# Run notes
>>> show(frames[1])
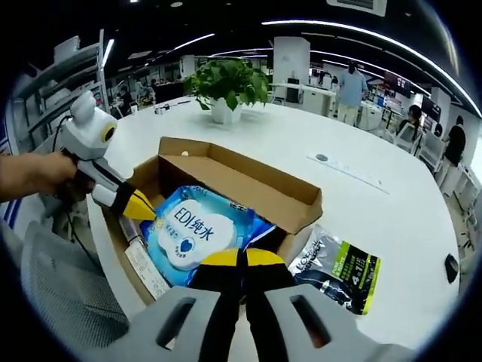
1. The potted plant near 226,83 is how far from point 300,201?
497 millimetres
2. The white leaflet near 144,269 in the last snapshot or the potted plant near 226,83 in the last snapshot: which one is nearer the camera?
the white leaflet
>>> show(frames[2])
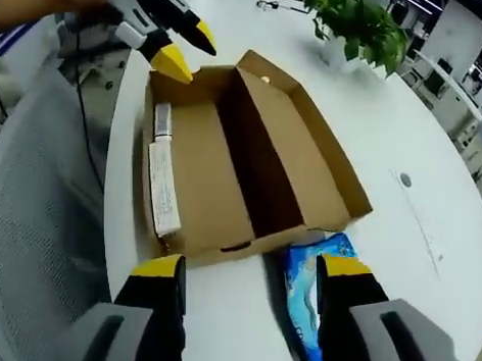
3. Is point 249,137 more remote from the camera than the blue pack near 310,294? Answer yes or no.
yes
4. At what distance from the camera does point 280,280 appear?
261 millimetres
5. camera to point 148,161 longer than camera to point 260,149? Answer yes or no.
no
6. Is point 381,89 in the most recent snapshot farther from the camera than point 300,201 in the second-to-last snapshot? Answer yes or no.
yes
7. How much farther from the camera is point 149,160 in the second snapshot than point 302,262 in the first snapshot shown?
42 millimetres
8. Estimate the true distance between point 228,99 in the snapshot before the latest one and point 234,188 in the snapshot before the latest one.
419 millimetres
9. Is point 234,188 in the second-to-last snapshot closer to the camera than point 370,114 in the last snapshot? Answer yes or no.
yes
